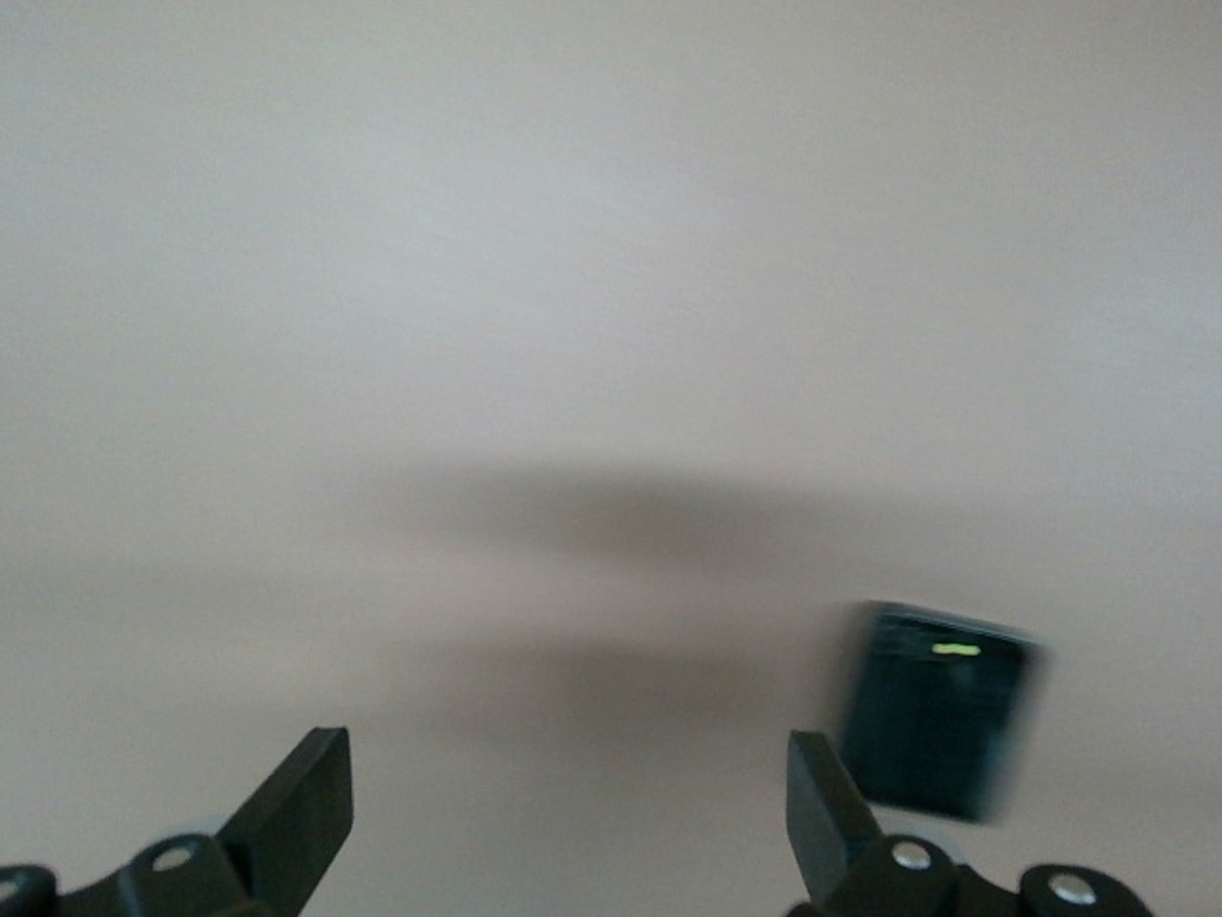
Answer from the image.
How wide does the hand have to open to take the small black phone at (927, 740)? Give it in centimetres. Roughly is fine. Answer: 7 cm
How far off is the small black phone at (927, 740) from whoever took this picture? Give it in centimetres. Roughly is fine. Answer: 29 cm
